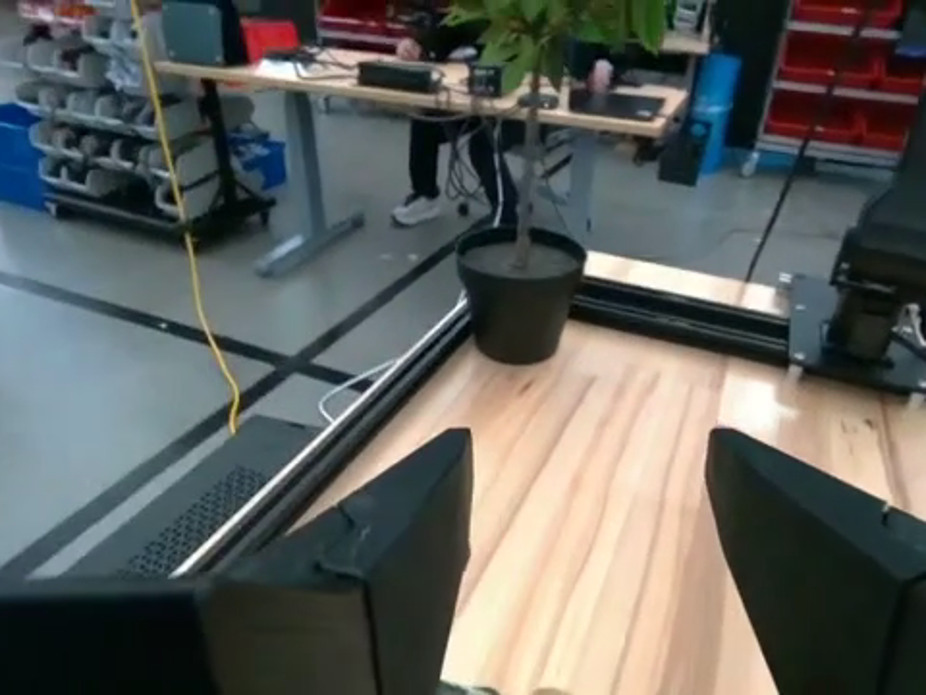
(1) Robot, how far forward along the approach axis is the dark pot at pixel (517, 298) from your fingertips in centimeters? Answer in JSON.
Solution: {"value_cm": 42.6}
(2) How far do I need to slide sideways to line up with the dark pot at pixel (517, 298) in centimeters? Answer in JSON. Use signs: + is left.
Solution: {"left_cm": 2.9}
